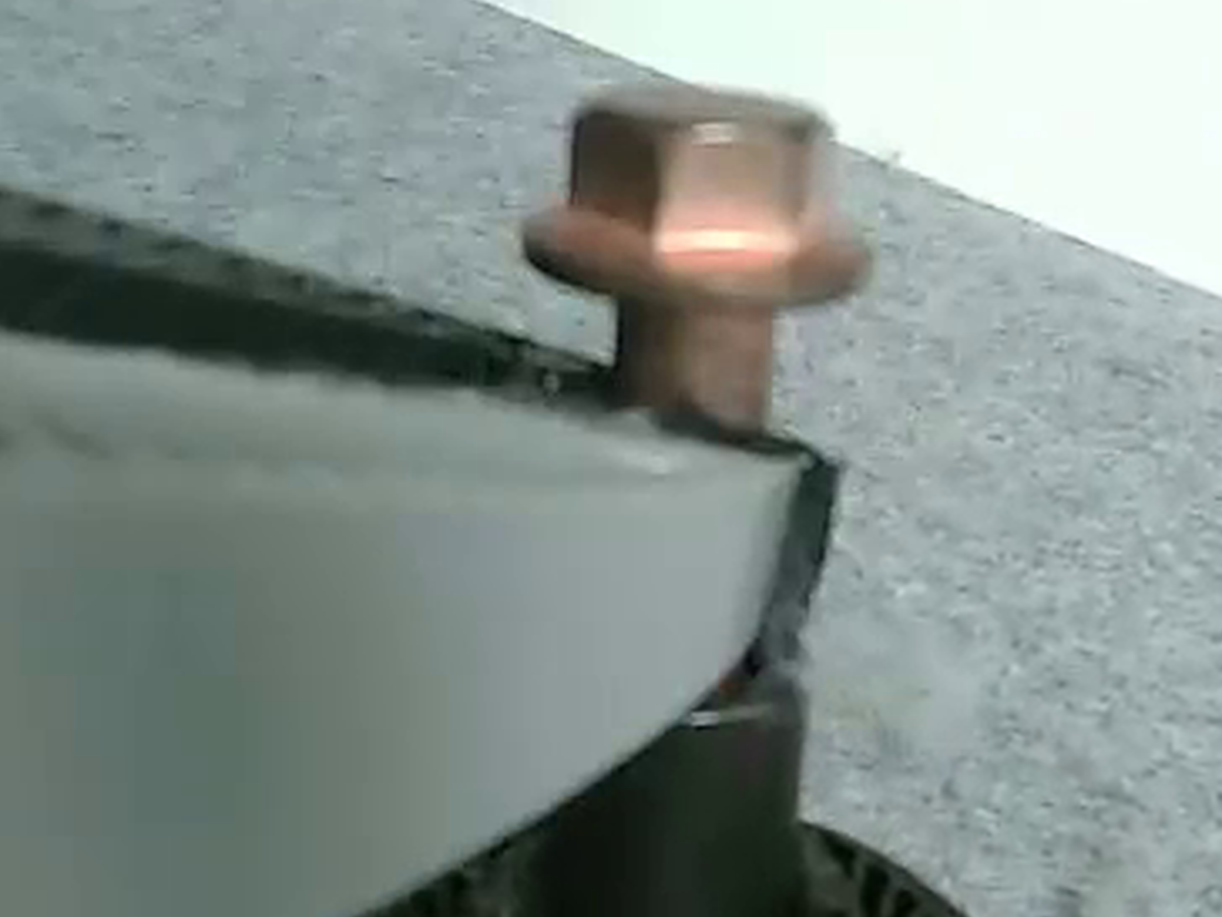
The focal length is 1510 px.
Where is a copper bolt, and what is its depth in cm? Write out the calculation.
Position in the image: (699, 216)
Endpoints: (625, 399), (766, 98)
Size in the image = √((766 − 625)² + (399 − 98)²) = 332 px
True size ≈ 1.9 cm
Depth = focal length × true size / size in the image = 1510 × 1.9 / 332 = 8.6 cm
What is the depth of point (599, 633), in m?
0.077
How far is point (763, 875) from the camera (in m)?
0.103
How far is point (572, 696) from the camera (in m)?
0.075
